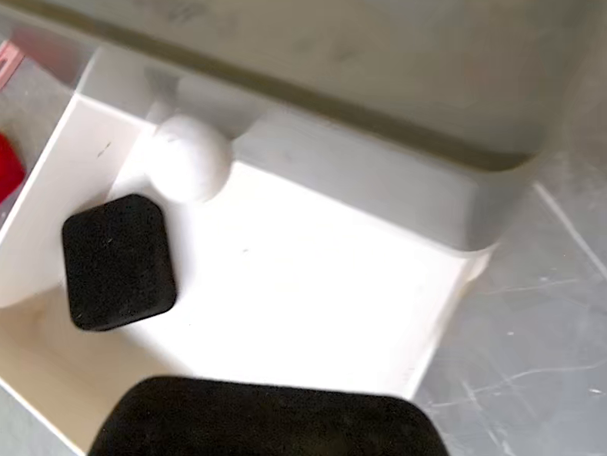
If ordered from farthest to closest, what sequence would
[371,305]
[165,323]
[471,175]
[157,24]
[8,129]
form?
[8,129], [165,323], [371,305], [157,24], [471,175]

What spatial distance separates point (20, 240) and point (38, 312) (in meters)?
0.043

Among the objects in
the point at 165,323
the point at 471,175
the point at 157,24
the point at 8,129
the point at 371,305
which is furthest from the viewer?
the point at 8,129

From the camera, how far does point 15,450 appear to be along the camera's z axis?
357mm

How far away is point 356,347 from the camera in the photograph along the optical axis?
0.247 meters

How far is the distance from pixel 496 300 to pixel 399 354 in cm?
9.9

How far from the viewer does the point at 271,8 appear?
5.54 inches

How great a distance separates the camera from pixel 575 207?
12.44 inches

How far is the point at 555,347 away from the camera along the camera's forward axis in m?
0.303

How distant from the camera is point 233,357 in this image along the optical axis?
0.259 m

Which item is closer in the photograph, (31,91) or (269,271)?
(269,271)

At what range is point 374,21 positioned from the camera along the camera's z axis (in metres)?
0.134

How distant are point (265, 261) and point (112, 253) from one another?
0.079 m

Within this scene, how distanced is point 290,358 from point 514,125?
165mm

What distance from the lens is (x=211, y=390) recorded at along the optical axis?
0.091 m

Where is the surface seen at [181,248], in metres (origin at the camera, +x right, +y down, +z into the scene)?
(-0.066, 0.010, 0.275)

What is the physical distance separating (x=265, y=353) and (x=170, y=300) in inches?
2.11

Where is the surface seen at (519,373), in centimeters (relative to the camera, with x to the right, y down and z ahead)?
(11.8, 7.6, 30.4)

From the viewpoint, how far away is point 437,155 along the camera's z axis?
121 mm

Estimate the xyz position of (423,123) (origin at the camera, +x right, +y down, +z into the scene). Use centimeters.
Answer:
(2.7, -2.3, 12.4)

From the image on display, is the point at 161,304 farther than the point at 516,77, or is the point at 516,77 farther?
the point at 161,304

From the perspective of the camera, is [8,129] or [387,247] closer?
[387,247]

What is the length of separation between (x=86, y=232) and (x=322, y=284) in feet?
0.414
